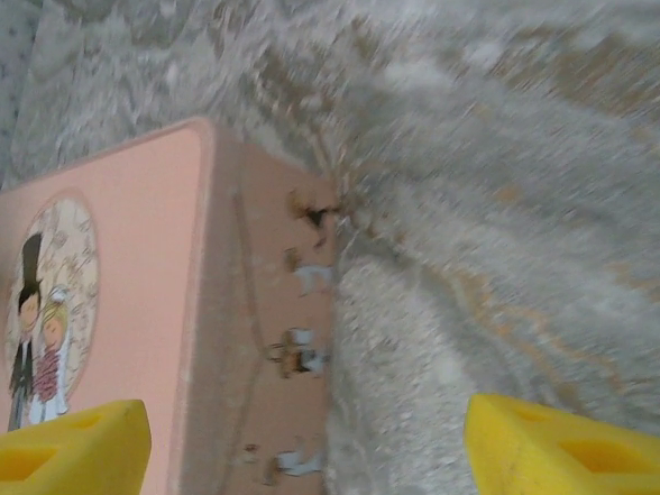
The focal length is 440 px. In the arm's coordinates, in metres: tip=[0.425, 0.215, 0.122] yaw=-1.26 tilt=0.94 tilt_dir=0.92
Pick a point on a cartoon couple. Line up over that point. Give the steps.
Cartoon couple: pixel (43, 386)
Spot straight below the gripper: (468, 395)
Error right in the picture ~ -0.173 m
Error up in the picture ~ 0.003 m
Picture right, in the arm's axes = (cos(yaw), sin(yaw)) = (cos(-1.26), sin(-1.26)) = (0.306, -0.952)
Picture up, in the arm's axes = (-sin(yaw), cos(yaw)) = (0.952, 0.306)
Move = error right * picture right + error up * picture up = -0.173 * (0.306, -0.952) + 0.003 * (0.952, 0.306) = (-0.050, 0.166) m
Goal = tip + move = (0.425, 0.215) + (-0.050, 0.166) = (0.375, 0.381) m
Distance to move = sqrt((-0.050)**2 + 0.166**2) = 0.173 m
Already lined up (within 0.02 m)? 0.173 >= 0.02, so no
